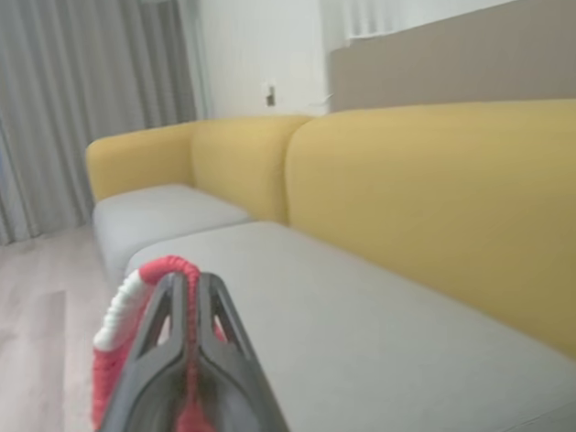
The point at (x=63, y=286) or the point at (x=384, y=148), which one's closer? the point at (x=384, y=148)
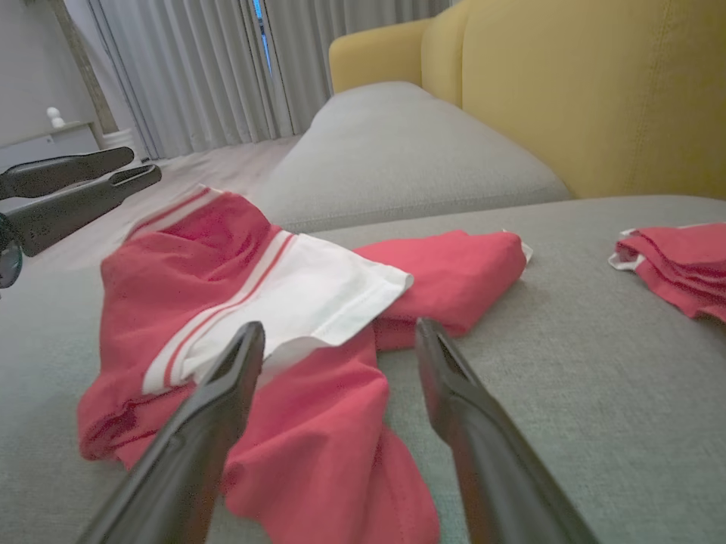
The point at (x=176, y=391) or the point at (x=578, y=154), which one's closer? the point at (x=176, y=391)
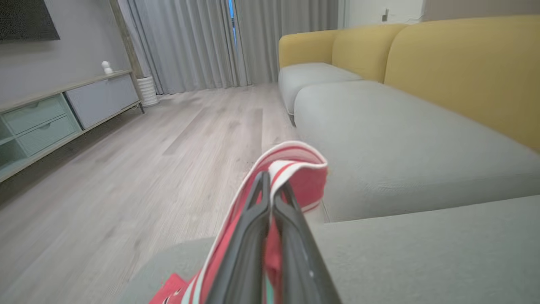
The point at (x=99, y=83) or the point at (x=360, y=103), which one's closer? the point at (x=360, y=103)
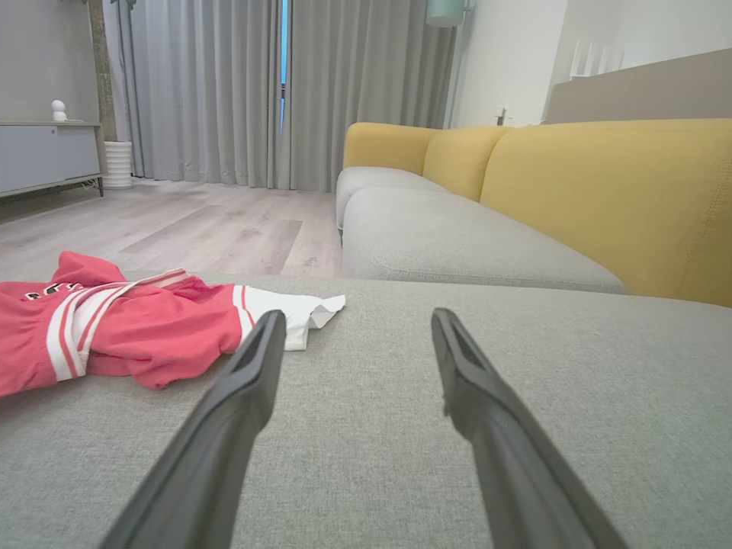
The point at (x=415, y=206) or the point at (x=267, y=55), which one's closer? the point at (x=415, y=206)
